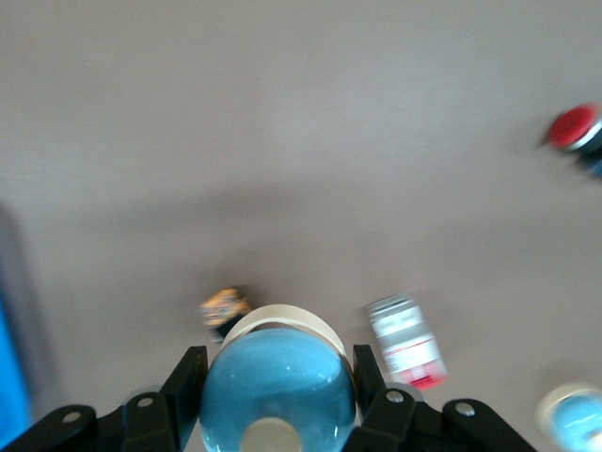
The z-distance from the camera to the surface at (351,378) is 14.2 centimetres.
The z-distance from the camera to the blue bell seen at (277,385) is 12.3 centimetres.
Seen from the camera, the surface at (19,385) lies at a depth of 37.3 centimetres.
From the blue bell seen at (277,385) to the surface at (19,385) it is 39.4 centimetres.
Seen from the camera, the surface at (50,261) lies at a depth of 36.6 centimetres.
